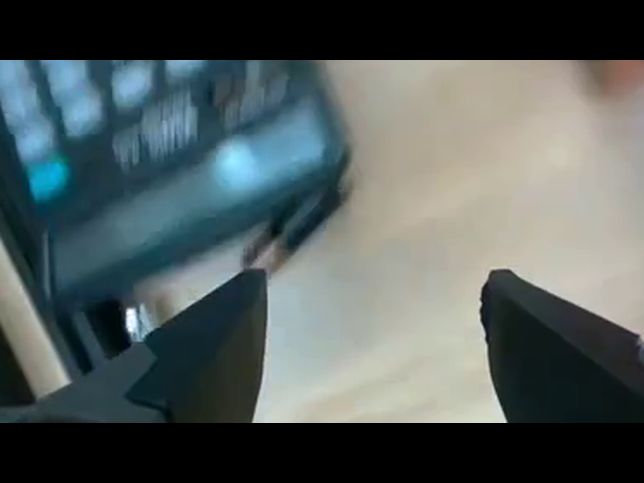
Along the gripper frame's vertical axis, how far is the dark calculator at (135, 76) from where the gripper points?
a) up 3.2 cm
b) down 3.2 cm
a
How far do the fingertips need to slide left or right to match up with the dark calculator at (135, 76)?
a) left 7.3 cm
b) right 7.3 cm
a
